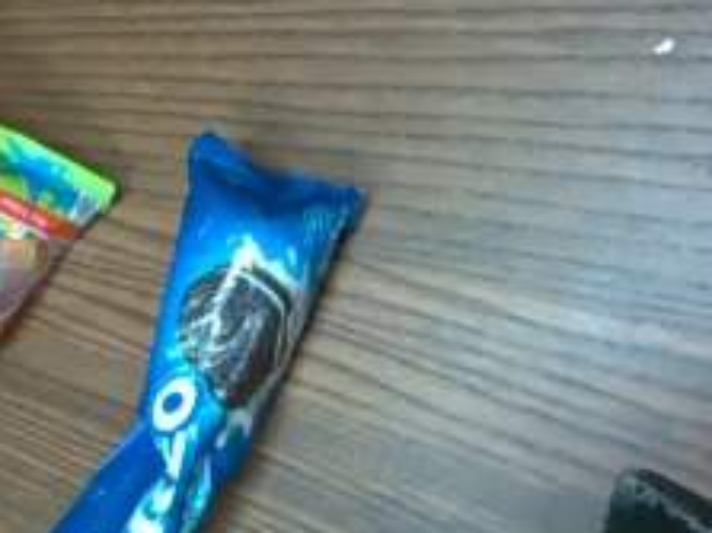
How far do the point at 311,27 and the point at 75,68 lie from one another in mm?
100

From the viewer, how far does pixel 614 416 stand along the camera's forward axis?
1.117ft

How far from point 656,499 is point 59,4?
0.365m

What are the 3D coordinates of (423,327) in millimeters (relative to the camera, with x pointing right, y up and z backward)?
(19, -19, -357)

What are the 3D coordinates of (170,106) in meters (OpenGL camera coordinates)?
(-0.070, 0.060, -0.389)

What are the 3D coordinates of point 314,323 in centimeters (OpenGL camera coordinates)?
(-1.6, -1.9, -36.8)

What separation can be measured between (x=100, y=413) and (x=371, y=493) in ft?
0.343

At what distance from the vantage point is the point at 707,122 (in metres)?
0.337

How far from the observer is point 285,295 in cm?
34.1

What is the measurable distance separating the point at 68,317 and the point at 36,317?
0.015 metres

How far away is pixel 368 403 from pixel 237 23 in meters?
0.144

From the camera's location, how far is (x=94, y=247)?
395 millimetres

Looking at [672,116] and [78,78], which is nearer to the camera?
[672,116]

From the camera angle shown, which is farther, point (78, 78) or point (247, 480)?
point (78, 78)

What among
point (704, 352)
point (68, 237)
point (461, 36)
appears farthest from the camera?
point (68, 237)

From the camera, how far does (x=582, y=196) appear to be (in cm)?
34.6

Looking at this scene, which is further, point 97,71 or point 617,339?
point 97,71

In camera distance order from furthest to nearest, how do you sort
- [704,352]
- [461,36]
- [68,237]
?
1. [68,237]
2. [461,36]
3. [704,352]

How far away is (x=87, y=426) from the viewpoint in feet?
1.284

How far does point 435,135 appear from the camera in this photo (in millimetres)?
360

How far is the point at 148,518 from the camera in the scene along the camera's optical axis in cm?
33.2

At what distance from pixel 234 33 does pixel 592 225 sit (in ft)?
0.460

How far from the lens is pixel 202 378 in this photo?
332 mm
